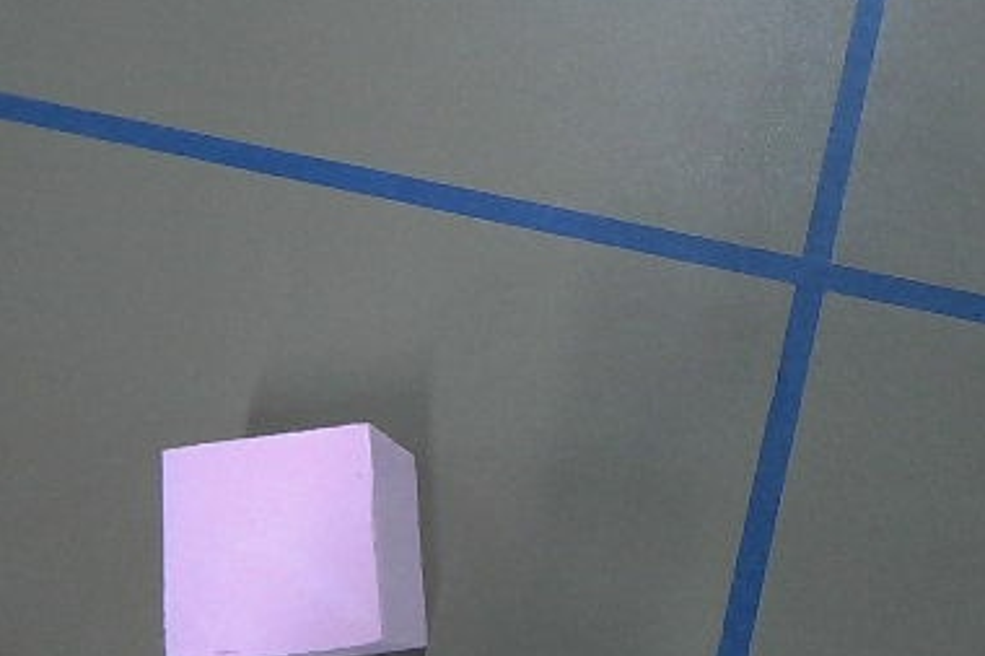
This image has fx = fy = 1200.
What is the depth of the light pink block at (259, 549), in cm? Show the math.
Physical span ≈ 7.5 cm
Opposite edges: (165, 556), (418, 539)
Span in pixels = √((418 − 165)² + (556 − 539)²) = 254 px
Distance = focal length × physical span ÷ span in pixels = 1200 × 7.5 ÷ 254 = 35.4 cm
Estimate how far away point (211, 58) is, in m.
0.444
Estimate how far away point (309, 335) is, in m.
0.415
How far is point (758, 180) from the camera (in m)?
0.427
